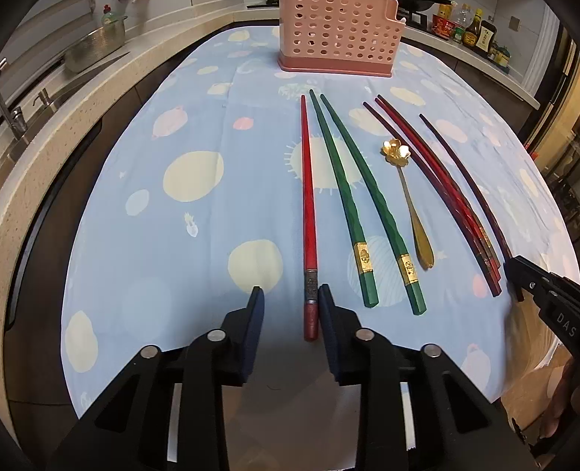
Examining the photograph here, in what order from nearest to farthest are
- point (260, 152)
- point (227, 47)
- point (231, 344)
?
point (231, 344) → point (260, 152) → point (227, 47)

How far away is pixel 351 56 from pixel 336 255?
0.299 meters

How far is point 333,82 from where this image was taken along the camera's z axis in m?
0.247

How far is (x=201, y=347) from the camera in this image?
0.068 metres

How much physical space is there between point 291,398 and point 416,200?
0.163m

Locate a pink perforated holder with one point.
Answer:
(339, 30)

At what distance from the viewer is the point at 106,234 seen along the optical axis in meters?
0.141

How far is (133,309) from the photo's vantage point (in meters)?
0.117

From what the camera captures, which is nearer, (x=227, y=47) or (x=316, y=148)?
(x=316, y=148)

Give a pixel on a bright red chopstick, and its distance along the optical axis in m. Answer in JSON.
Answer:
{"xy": [308, 199], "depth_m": 0.156}

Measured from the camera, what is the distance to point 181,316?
0.118m

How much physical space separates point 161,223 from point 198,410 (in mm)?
134

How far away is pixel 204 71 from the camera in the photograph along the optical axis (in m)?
0.265

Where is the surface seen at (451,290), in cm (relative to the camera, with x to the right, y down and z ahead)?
(11.1, 3.8, 12.6)

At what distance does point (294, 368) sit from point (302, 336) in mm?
19

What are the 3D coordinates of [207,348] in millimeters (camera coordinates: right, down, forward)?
(-28, 39, 68)

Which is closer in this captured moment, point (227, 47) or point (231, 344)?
point (231, 344)

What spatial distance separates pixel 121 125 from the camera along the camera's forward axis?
24.9cm

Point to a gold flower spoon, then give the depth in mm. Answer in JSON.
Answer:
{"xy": [407, 199], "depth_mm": 160}

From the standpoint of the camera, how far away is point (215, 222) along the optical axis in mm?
147
